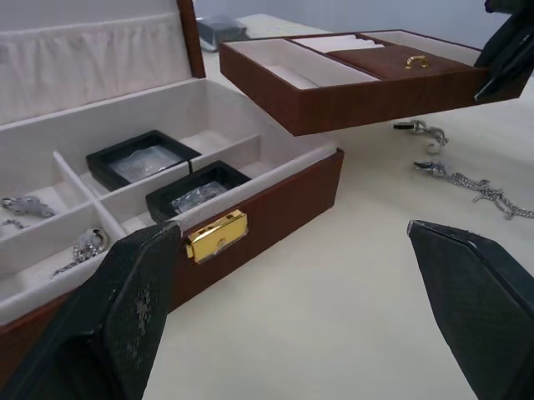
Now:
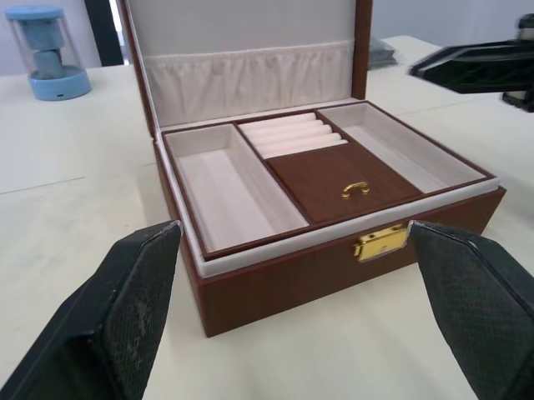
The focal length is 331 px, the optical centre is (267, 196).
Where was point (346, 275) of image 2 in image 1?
[189, 282]
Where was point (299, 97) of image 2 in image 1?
[128, 83]
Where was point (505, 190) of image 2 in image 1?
[343, 153]
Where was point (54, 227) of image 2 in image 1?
out of view
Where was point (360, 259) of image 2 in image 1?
[197, 260]
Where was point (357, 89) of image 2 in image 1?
[196, 68]
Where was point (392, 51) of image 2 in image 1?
[244, 28]
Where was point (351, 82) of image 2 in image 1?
[188, 61]
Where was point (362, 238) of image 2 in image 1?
[192, 236]
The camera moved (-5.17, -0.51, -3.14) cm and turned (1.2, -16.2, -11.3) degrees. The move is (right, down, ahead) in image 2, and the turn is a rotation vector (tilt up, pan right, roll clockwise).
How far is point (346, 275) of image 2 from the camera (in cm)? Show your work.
Match in image 1: (189, 282)
Lens distortion: small
Corrected for the turn = (189, 282) rotated by (-1.2, 16.2, 11.3) degrees = (268, 279)
Shift in x = 268 - 346 = -78 px
Pixels from centre = 268 - 267 = 1 px
Depth = (focal length · move right - pixels from centre · move ahead) / shift = (331 · (-5.17) - 1 · (-3.14)) / (-78) = (-1711.27 - (-3.14)) / (-78) = -1708.13 / (-78) = 21.9 cm
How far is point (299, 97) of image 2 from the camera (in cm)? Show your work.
Match in image 1: (128, 83)
Lens distortion: small
Corrected for the turn = (128, 83) rotated by (-1.2, 16.2, 11.3) degrees = (251, 83)
Shift in x = 251 - 299 = -48 px
Pixels from centre = 251 - 267 = -16 px
Depth = (focal length · move right - pixels from centre · move ahead) / shift = (331 · (-5.17) - (-16) · (-3.14)) / (-48) = (-1711.27 - 50.24) / (-48) = -1761.51 / (-48) = 36.7 cm
